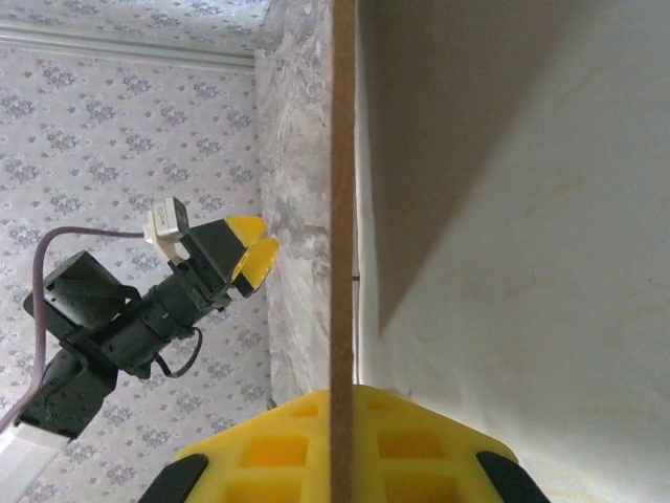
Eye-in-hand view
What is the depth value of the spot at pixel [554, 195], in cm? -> 19.2 centimetres.
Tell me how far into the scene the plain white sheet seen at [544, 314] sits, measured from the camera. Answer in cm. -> 20.1 centimetres.
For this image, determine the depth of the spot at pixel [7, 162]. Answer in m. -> 0.712 metres.
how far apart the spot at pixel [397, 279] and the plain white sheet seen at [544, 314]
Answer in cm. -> 14.3 centimetres.
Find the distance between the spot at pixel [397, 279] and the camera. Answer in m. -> 0.333 metres.
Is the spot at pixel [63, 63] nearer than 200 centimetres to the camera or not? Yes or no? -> Yes.
